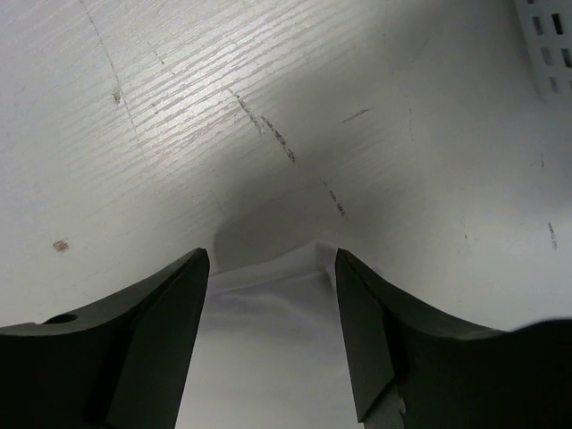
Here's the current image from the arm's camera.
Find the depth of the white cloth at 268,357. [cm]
18.1 cm.
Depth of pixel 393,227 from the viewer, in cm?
15.9 cm.
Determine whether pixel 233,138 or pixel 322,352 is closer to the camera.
Pixel 233,138.
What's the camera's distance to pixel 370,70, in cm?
13.7 cm.
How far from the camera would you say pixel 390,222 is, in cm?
15.8 cm.
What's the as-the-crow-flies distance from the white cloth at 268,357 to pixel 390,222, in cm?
9.3 cm.
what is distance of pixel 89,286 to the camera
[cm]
16.5 cm.
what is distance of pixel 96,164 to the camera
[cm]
14.7 cm.
